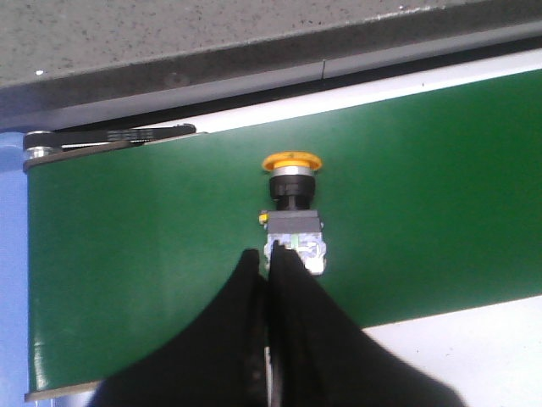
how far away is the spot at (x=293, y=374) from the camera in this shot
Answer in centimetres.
7.5
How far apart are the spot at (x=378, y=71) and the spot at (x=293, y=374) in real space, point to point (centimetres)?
30.7
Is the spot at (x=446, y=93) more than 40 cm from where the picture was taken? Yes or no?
No
